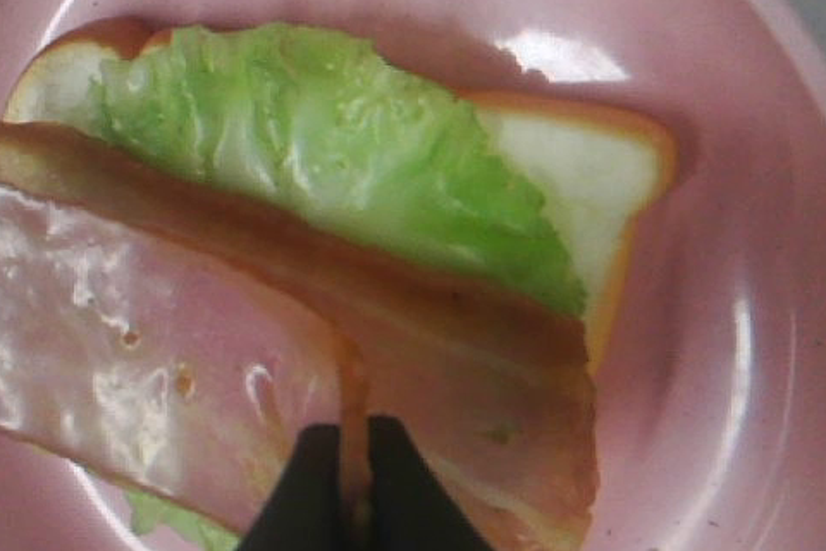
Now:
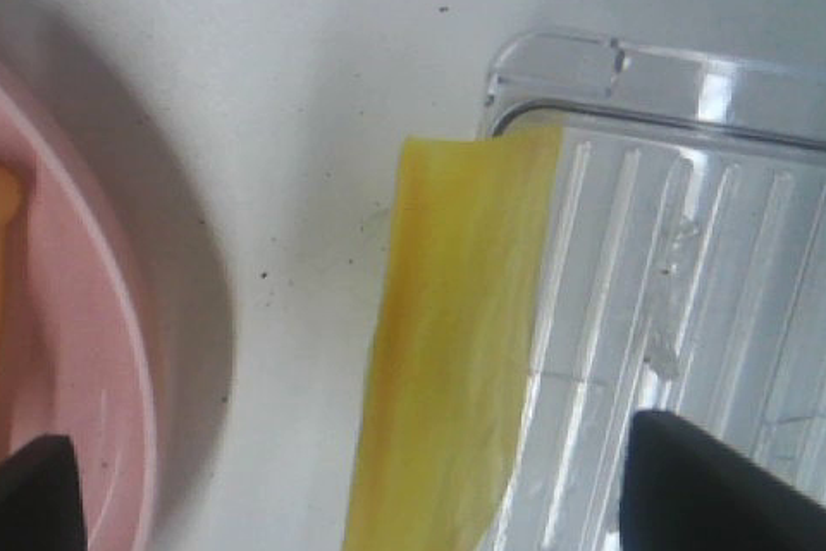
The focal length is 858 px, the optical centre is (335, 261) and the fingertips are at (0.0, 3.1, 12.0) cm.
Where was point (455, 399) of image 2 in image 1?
out of view
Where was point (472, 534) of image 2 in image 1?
out of view
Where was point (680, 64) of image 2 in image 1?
out of view
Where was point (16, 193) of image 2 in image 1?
[673, 164]
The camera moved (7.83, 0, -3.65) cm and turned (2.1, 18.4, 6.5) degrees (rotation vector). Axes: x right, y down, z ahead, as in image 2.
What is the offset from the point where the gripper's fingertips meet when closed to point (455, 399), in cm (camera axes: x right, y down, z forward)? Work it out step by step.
In image 1: out of view, so can't triangulate
Depth by eye ≈ 15.2 cm
Right of the camera = (x - centre x) * depth / focal length = (455 - 335) * 15.2 / 858 = 2.1 cm
Down from the camera = (y - centre y) * depth / focal length = (399 - 261) * 15.2 / 858 = 2.4 cm
Offset = (right, down, depth) - fingertips = (2.1, 2.4, 15.2) - (0.0, 3.1, 12.0) = (2.1, -0.7, 3.2) cm
Between the fingers? no
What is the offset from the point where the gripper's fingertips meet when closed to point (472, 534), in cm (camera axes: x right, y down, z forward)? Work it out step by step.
In image 1: out of view, so can't triangulate
Depth by eye ≈ 17.5 cm
Right of the camera = (x - centre x) * depth / focal length = (472 - 335) * 17.5 / 858 = 2.8 cm
Down from the camera = (y - centre y) * depth / focal length = (534 - 261) * 17.5 / 858 = 5.6 cm
Offset = (right, down, depth) - fingertips = (2.8, 5.6, 17.5) - (0.0, 3.1, 12.0) = (2.8, 2.5, 5.5) cm
Between the fingers? no
